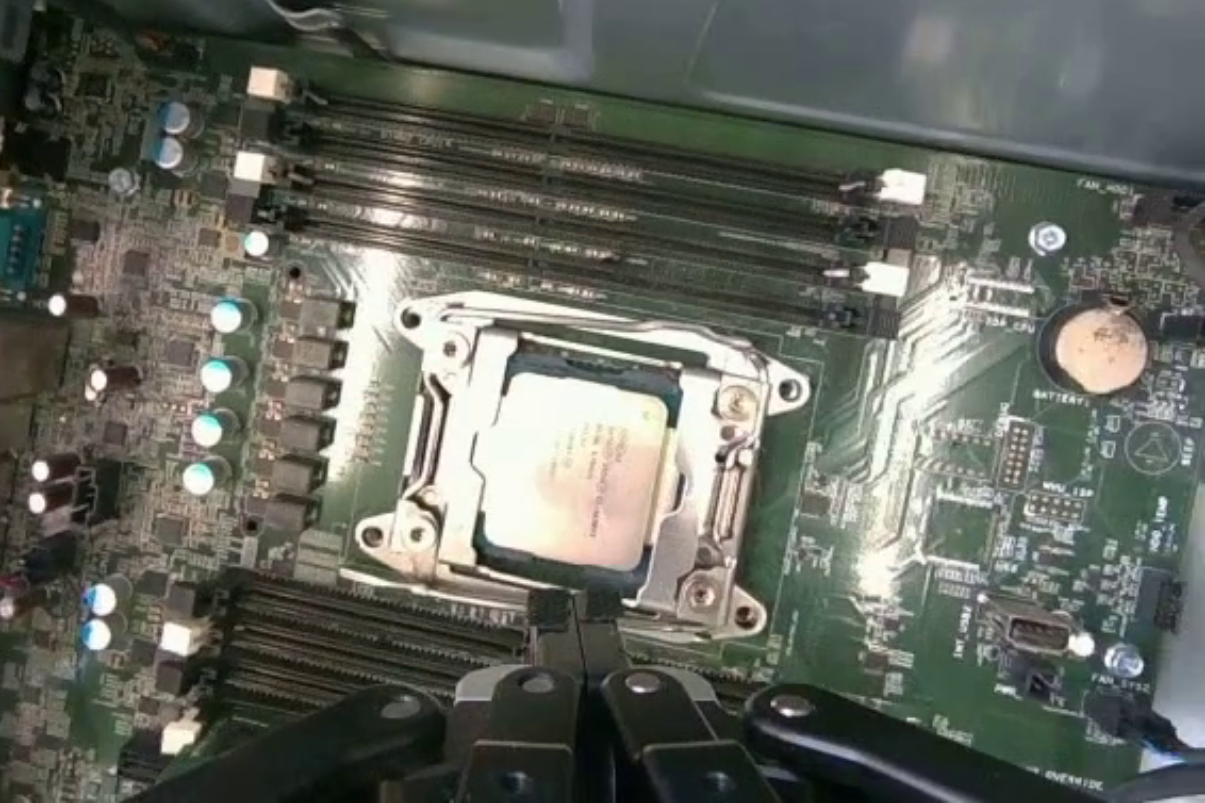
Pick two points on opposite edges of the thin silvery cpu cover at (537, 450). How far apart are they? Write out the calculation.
Actual span ≈ 8.3 cm
Edge pixels: (411, 428), (750, 489)
Span in the image = √((750 − 411)² + (489 − 428)²) = 344 px
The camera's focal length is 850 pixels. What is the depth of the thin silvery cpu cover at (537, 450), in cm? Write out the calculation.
Distance = focal length × actual span ÷ span in the image = 850 × 8.3 ÷ 344 = 20.5 cm
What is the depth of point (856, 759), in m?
0.098
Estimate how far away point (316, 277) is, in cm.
21.5
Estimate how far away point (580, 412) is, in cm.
20.1
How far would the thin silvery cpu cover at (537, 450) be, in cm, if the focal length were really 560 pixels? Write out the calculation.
Distance = focal length × actual span ÷ span in the image = 560 × 8.3 ÷ 344 = 13.5 cm
